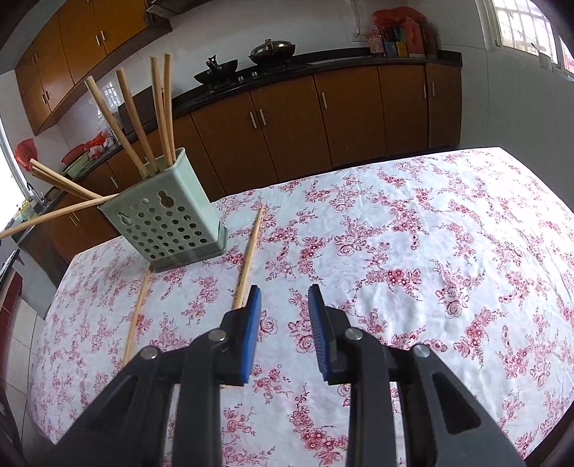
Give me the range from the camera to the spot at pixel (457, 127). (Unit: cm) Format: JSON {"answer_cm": 127.7}
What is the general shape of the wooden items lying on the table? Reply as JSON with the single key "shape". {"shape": "long and thin"}
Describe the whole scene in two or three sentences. A table covered with a white and red patterned cloth stands in a kitchen, with a pale green container of long wooden sticks on it and two more sticks lying nearby. Black gripper fingers reach in from the bottom of the view. Behind the table are brown cabinets and a dark countertop with cookware on it.
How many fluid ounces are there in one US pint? There are 16 US fluid ounces in one US pint.
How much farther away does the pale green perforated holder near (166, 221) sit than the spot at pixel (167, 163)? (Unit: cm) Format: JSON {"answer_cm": 4.9}
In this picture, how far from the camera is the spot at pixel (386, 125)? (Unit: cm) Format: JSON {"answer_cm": 129.7}
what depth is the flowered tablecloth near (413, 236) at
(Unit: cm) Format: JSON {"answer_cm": 24.8}
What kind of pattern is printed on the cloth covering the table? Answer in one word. Floral
